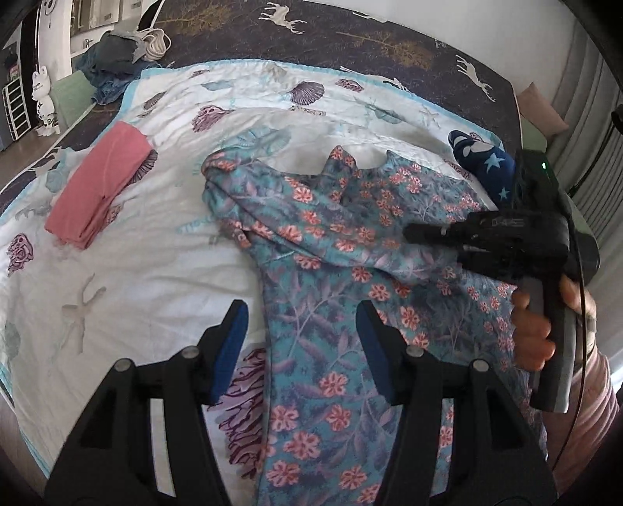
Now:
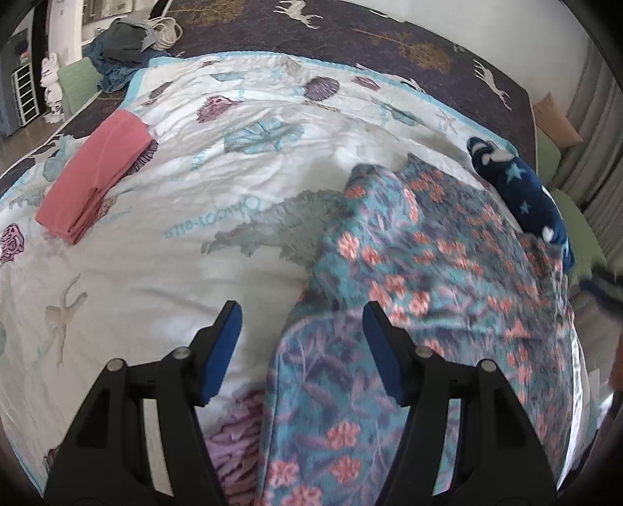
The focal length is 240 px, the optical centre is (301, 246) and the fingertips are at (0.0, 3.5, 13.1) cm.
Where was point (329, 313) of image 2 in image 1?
[317, 280]
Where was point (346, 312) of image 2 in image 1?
[331, 281]
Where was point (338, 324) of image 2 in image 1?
[325, 291]
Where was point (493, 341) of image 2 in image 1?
[468, 310]
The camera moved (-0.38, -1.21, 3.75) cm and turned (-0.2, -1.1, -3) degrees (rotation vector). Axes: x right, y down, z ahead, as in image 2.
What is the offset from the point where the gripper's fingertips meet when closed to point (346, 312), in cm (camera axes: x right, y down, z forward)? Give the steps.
In image 1: (331, 281)
Lens distortion: small
Without the rotation = (331, 281) rotated by (0.2, 1.1, 3) degrees = (334, 282)
Parallax in y = 282 - 312 = -30 px
Pixels from centre = 282 - 246 = 36 px
Depth = (focal length × move down - pixels from centre × move ahead) / parallax = (240 × (-1.21) - 36 × 3.75) / (-30) = (-290.4 - 135) / (-30) = -425.4 / (-30) = 14.2 cm
Right of the camera ≈ 2.8 cm
Down from the camera ≈ 4.1 cm
From the fingertips = (right, down, depth) - fingertips = (2.8, 4.1, 14.2) - (0.0, 3.5, 13.1) = (2.8, 0.6, 1.1) cm
Would closing now pinch that exact spot? maybe
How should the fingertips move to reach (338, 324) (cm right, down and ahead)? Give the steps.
In image 1: (325, 291)
Lens distortion: small
Without the rotation = (325, 291) rotated by (0.2, 1.1, 3) degrees = (327, 292)
Parallax in y = 292 - 324 = -32 px
Pixels from centre = 292 - 246 = 46 px
Depth = (focal length × move down - pixels from centre × move ahead) / parallax = (240 × (-1.21) - 46 × 3.75) / (-32) = (-290.4 - 172.5) / (-32) = -462.9 / (-32) = 14.5 cm
Right of the camera ≈ 2.3 cm
Down from the camera ≈ 4.9 cm
From the fingertips = (right, down, depth) - fingertips = (2.3, 4.9, 14.5) - (0.0, 3.5, 13.1) = (2.3, 1.4, 1.4) cm
Would closing now pinch that exact spot? maybe
